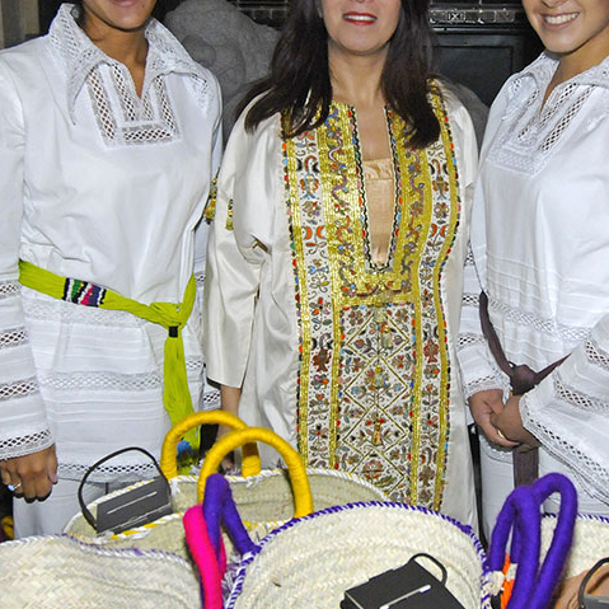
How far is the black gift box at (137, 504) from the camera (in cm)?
140.0
